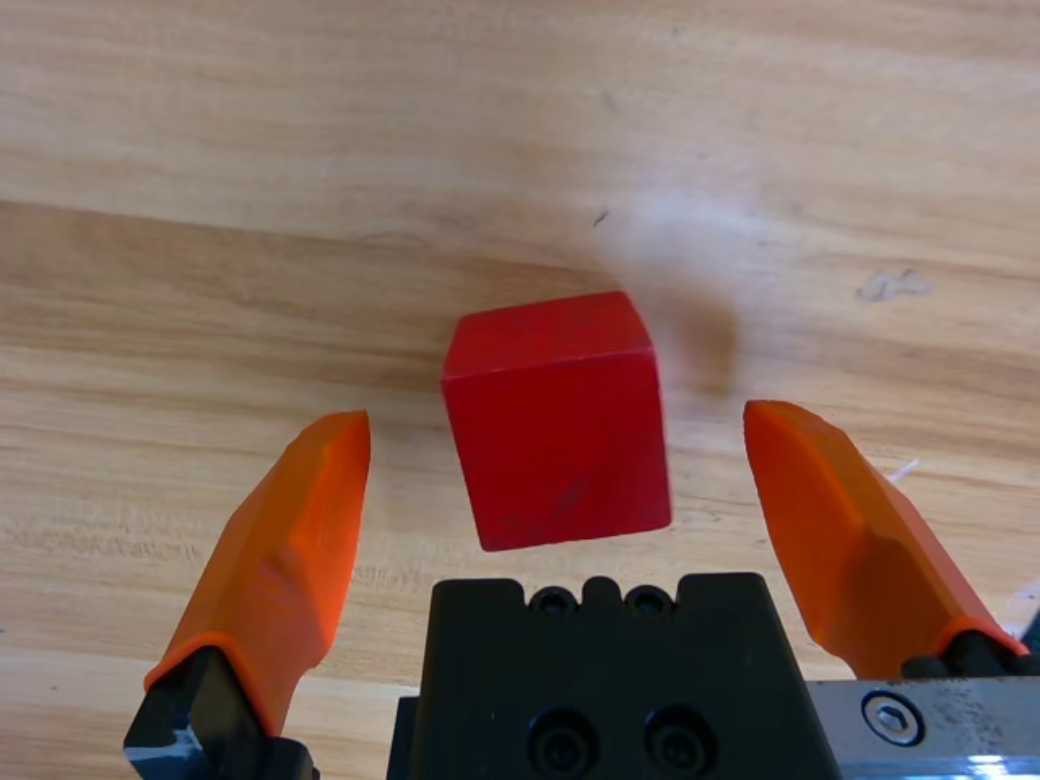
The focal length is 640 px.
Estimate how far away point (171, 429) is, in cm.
16.7
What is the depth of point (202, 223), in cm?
14.5
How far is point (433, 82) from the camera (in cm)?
13.3
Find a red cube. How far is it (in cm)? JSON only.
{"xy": [550, 385], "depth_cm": 11.7}
